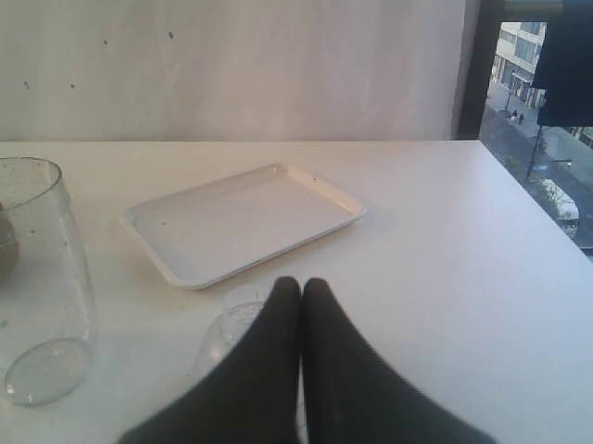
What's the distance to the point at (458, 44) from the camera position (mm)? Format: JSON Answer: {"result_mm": 669}
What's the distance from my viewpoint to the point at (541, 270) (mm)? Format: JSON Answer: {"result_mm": 434}
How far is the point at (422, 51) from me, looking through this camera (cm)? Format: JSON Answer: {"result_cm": 67}
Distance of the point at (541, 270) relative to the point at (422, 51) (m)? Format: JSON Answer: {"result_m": 0.37}
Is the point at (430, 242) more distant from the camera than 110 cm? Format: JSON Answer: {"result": false}
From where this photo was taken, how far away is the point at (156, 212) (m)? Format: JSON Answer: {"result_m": 0.53}
